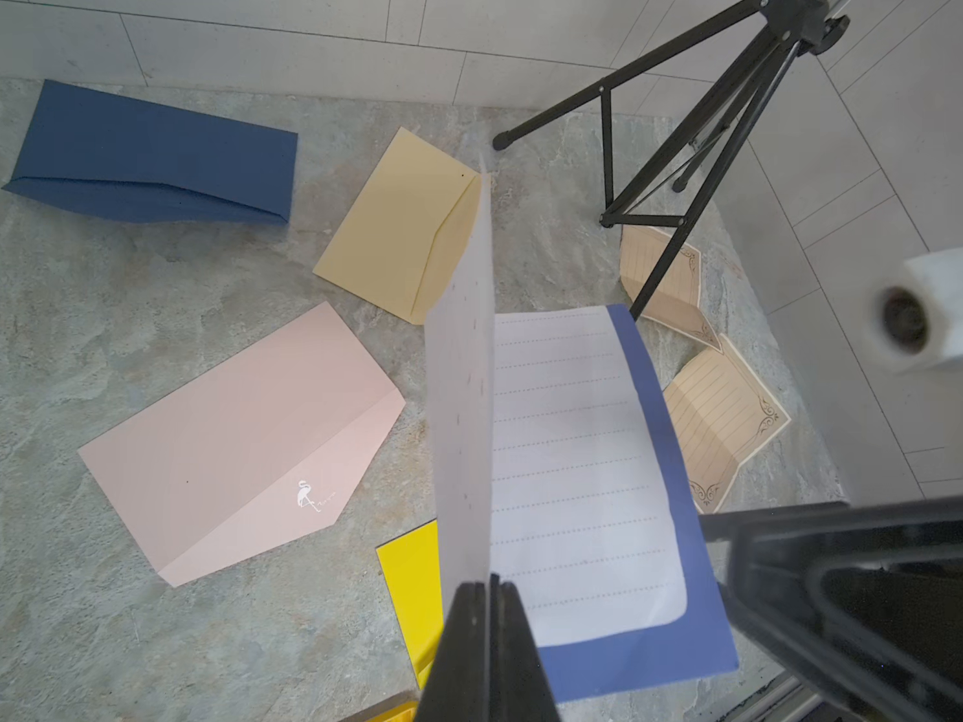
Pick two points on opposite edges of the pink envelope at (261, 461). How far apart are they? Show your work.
True span ~ 15.4 cm
Edge pixels: (208, 371), (305, 534)
Span in the image = sqrt((305 - 208)**2 + (534 - 371)**2) = 190 px
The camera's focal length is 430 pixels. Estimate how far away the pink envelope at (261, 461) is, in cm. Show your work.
Depth = focal length * true span / span in the image = 430 * 15.4 / 190 = 34.9 cm
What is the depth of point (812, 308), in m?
0.648
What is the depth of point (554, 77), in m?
0.577
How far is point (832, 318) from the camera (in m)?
0.627
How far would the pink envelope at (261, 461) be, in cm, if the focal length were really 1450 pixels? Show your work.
Depth = focal length * true span / span in the image = 1450 * 15.4 / 190 = 117.5 cm
